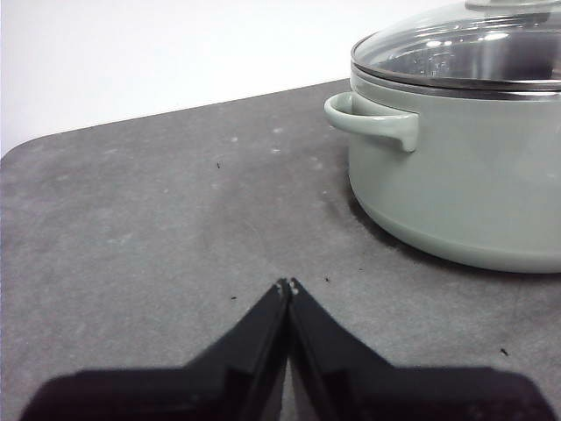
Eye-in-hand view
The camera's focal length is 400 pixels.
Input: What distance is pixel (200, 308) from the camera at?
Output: 30.1 centimetres.
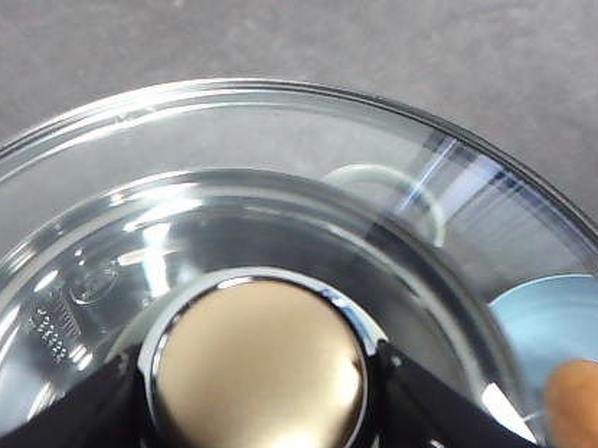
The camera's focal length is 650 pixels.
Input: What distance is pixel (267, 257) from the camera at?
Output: 20.2 centimetres.
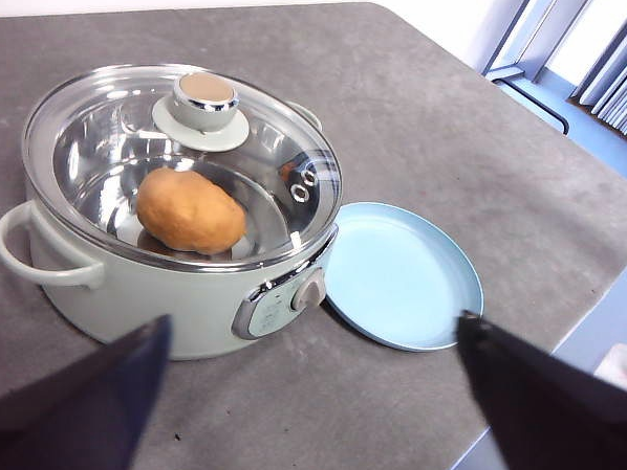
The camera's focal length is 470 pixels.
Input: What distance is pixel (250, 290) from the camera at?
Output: 33.3 centimetres.
